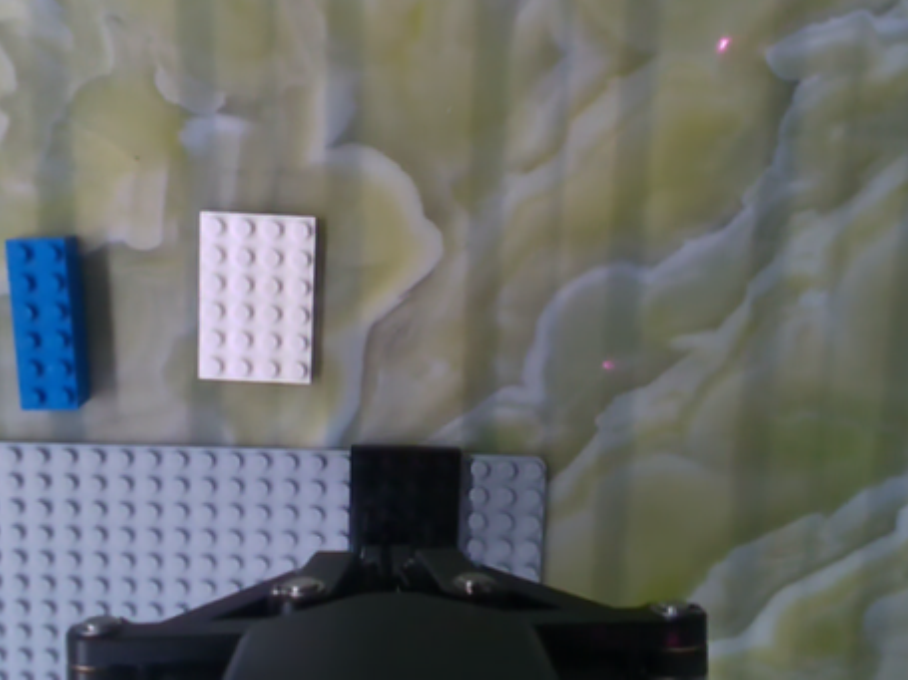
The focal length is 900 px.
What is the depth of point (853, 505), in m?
0.268
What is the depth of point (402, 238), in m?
0.254
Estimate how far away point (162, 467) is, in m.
0.263
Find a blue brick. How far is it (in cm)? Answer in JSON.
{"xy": [46, 290], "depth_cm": 24.5}
